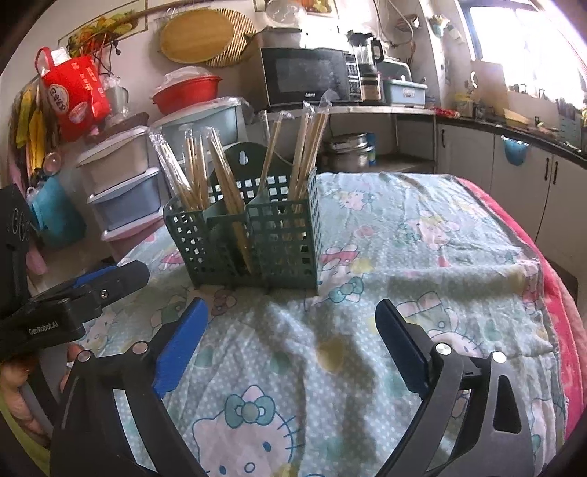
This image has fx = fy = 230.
Query: Which is the closer of the two, the dark green perforated utensil caddy seen at <249, 241> or pixel <235, 55>?
Result: dark green perforated utensil caddy seen at <249, 241>
Query: I want to know how far pixel <269, 62> is from the camera. (Unit: meters) Digits only.
Result: 0.645
Query: Tell me by how much pixel <389, 101> is farther from the camera than pixel <242, 227>. (Unit: meters) Digits only.
Result: 0.753
Query: Tell me the distance between the camera and pixel <272, 333>. (Unit: meters) Digits only.
Result: 0.204
Query: From the camera's point of view, which is nearer: pixel <462, 222> or pixel <285, 225>?
Result: pixel <285, 225>
Query: Length of the straight line joining the dark green perforated utensil caddy seen at <249, 241> and pixel <462, 222> in meters? Digits only.
Result: 0.351
